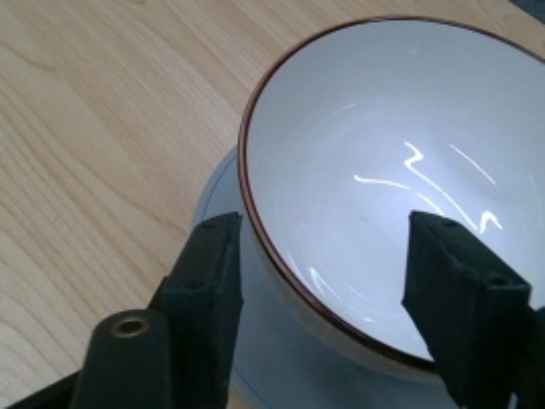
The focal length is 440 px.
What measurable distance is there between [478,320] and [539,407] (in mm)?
14

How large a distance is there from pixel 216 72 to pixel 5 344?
0.496ft

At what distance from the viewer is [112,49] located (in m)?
0.230

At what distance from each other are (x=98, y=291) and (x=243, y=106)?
0.352 ft

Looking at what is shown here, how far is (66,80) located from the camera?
21.8cm

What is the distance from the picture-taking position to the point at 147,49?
0.761 feet

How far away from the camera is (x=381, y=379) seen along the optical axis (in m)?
0.152

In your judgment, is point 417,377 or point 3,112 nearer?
point 417,377

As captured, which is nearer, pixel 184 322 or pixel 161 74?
pixel 184 322

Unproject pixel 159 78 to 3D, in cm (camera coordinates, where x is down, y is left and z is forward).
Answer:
(-6.2, 5.6, 22.3)

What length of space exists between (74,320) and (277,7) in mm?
196

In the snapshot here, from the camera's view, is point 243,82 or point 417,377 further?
point 243,82

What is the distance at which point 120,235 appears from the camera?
18.0cm

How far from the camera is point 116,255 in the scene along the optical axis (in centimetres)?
17.5

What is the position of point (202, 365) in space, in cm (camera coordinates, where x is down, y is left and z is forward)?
(2.7, 1.2, 7.3)

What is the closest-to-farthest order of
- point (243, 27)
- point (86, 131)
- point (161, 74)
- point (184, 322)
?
1. point (184, 322)
2. point (86, 131)
3. point (161, 74)
4. point (243, 27)

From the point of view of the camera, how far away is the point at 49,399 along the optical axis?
6.4 cm

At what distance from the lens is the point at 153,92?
0.218m

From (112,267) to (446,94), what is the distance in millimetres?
139

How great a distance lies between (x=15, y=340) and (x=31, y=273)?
25mm

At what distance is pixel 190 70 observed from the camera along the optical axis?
226mm

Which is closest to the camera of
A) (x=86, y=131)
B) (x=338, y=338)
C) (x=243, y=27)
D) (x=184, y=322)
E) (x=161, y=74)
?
(x=184, y=322)

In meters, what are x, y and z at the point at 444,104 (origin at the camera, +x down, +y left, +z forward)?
(-0.035, -0.061, 0.154)
